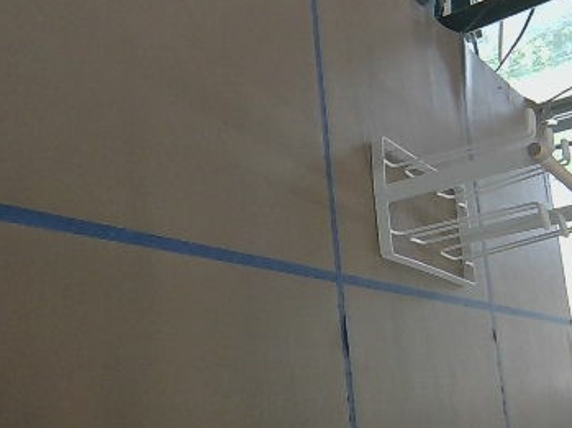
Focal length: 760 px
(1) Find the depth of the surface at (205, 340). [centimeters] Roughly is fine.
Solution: Looks like 54 cm.
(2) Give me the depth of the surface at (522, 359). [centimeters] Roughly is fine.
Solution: It's roughly 110 cm from the lens.
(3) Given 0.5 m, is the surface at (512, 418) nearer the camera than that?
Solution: No.
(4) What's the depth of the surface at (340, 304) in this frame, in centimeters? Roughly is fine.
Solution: Estimated at 70 cm.
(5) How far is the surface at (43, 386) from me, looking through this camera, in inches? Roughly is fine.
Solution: Close to 16 in.
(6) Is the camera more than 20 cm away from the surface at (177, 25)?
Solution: Yes.
